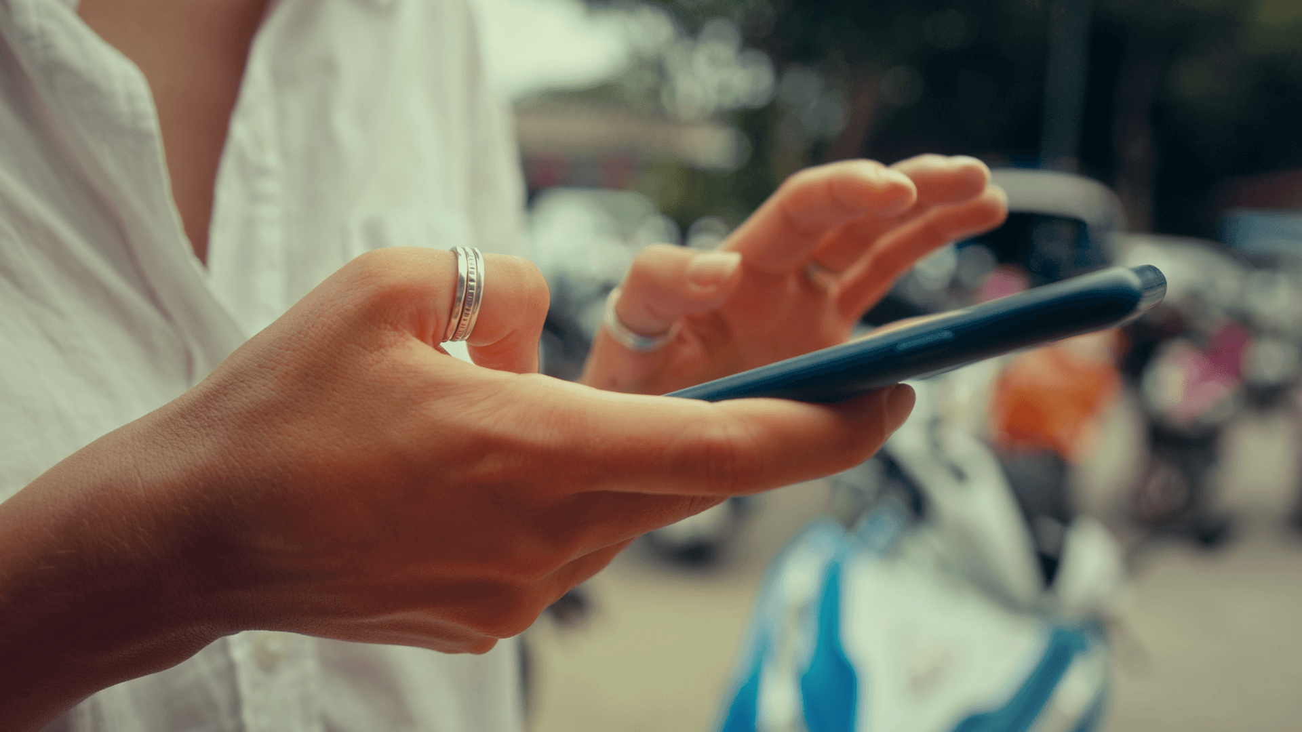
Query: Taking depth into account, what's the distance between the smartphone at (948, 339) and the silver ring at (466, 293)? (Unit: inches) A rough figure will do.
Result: 4 inches
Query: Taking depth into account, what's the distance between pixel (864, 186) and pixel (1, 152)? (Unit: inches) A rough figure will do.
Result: 9 inches
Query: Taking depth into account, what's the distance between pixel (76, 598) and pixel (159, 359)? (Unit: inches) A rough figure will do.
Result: 4 inches
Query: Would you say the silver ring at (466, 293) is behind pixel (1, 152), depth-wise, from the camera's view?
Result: nope
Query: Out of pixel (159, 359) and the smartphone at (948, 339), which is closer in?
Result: the smartphone at (948, 339)
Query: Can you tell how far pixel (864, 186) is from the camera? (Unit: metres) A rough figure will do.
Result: 0.30 metres
